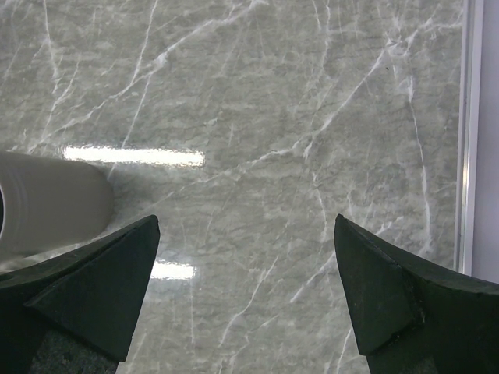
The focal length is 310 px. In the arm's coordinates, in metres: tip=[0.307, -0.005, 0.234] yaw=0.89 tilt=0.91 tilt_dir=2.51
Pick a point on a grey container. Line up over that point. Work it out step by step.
Grey container: pixel (56, 202)
Where the gripper would land: (266, 207)
Offset right in the picture ≈ -0.193 m
Offset up in the picture ≈ 0.007 m
Picture right, in the arm's axes = (cos(yaw), sin(yaw)) = (cos(0.89), sin(0.89)) = (0.629, 0.777)
Picture up, in the arm's axes = (-sin(yaw), cos(yaw)) = (-0.777, 0.629)
Move = offset right · picture right + offset up · picture up = -0.193 · (0.629, 0.777) + 0.007 · (-0.777, 0.629) = (-0.127, -0.146) m
New position = tip + move = (0.307, -0.005) + (-0.127, -0.146) = (0.180, -0.151) m
Length of the move = √((-0.127)² + (-0.146)²) = 0.194 m
Lined up before moving (within 0.02 m)? 0.194 ≥ 0.02, so no
